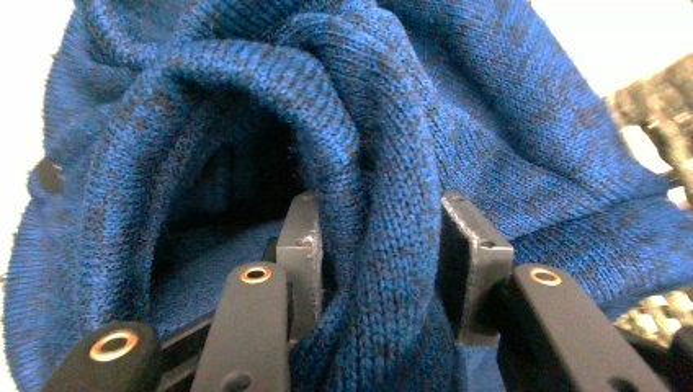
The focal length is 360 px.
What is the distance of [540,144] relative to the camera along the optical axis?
108 millimetres

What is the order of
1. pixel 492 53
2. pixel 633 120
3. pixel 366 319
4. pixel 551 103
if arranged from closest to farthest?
pixel 366 319 → pixel 551 103 → pixel 492 53 → pixel 633 120

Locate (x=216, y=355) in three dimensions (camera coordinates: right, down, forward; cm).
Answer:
(-1.9, 2.3, 5.2)

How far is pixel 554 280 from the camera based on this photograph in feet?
0.23

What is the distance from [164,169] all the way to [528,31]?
0.12m

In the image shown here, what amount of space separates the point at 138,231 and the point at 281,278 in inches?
1.58

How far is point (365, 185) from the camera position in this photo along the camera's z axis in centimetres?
8.0

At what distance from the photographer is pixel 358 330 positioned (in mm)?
68

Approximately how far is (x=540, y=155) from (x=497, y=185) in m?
0.02

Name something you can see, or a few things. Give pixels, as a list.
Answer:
- blue garment (456, 123)

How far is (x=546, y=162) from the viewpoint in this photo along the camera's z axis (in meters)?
0.11

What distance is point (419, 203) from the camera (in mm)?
73

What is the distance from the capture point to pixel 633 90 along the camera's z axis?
200 millimetres

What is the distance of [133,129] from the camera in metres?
0.08

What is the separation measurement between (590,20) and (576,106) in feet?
0.46

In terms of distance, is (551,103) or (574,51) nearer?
(551,103)

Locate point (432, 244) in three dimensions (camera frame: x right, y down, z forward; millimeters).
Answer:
(18, 10, 73)

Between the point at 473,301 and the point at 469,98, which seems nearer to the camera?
the point at 473,301
